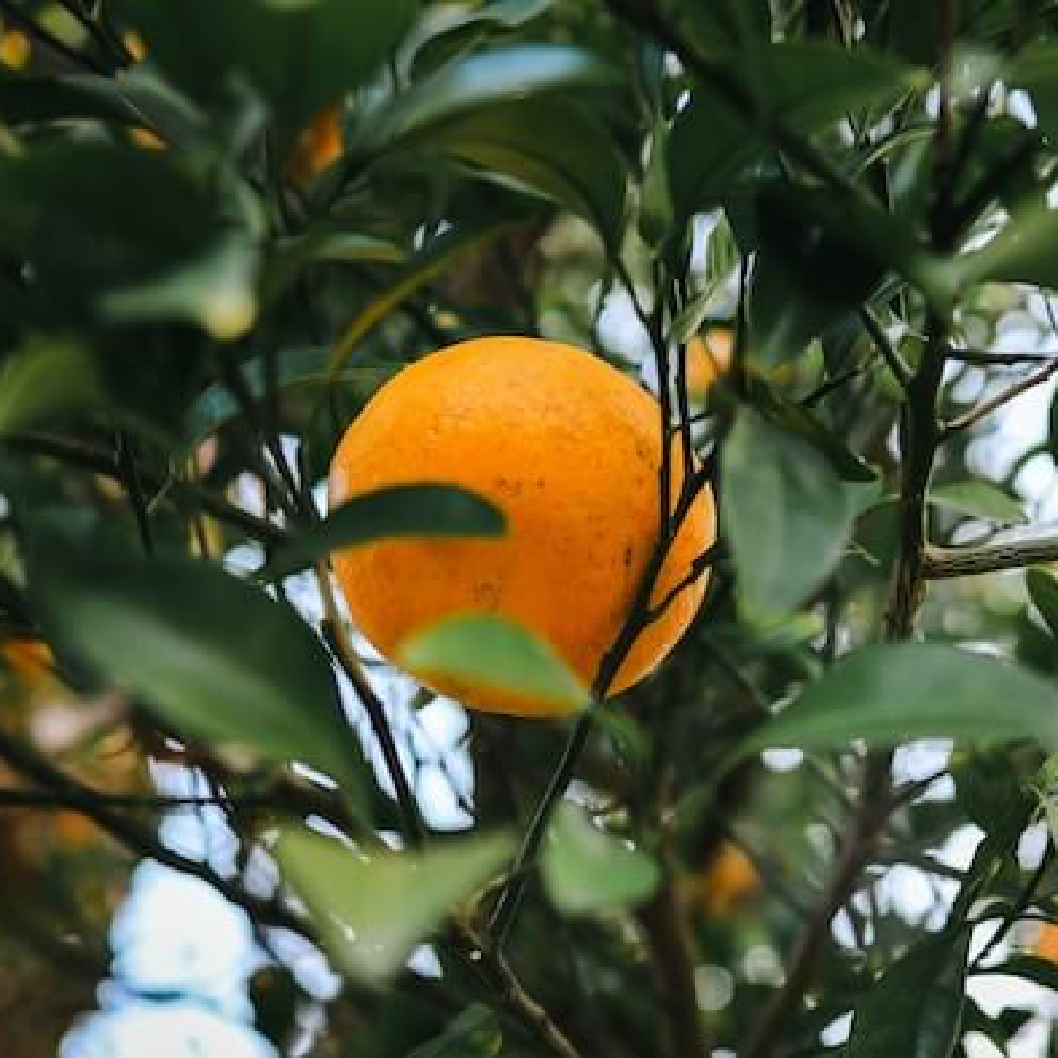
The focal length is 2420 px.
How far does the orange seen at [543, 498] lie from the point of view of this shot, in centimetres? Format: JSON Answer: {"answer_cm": 52.6}
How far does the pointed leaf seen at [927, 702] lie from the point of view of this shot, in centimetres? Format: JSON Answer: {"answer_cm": 41.8}
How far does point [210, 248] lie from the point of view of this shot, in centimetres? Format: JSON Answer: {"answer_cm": 38.9}
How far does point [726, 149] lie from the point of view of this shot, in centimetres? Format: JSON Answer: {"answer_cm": 47.3}
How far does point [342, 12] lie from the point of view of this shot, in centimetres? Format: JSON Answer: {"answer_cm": 40.6}
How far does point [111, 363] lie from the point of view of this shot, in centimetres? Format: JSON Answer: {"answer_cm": 39.6}
